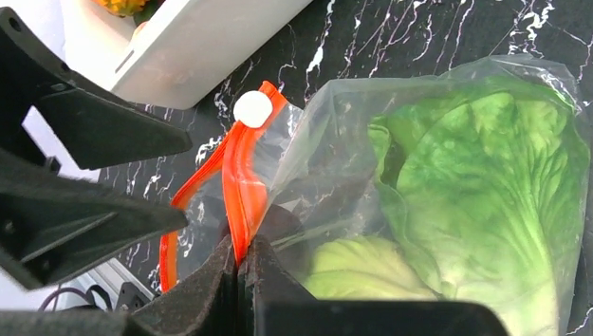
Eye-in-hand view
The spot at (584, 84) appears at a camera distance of 297 mm.
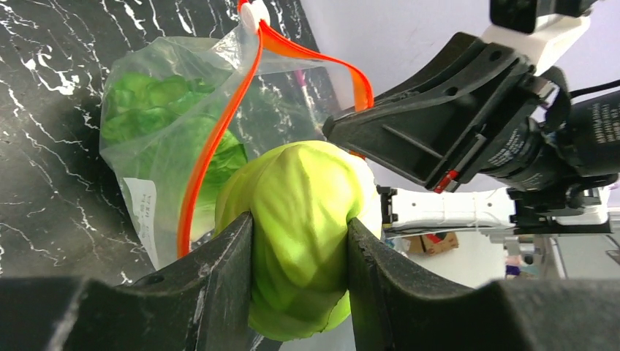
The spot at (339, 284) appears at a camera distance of 126 mm.
